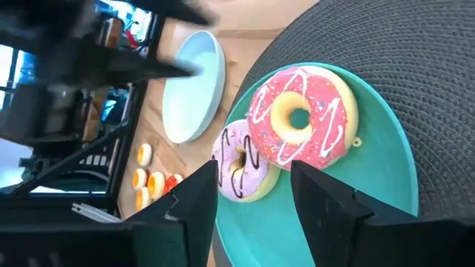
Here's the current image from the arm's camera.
> How far vertically does the green plate seen at 260,228 sit from the gripper's forward line, in the gripper's own frame?
down 11.5 centimeters
> What lateral and vertical jog brings the TCP onto the line toward the pink donut seen at 306,87?
right 3.9 centimeters and up 2.5 centimeters
> Tool tip moves 20 centimeters along its heading. Still short of the pink donut seen at 306,87 afterwards?
no
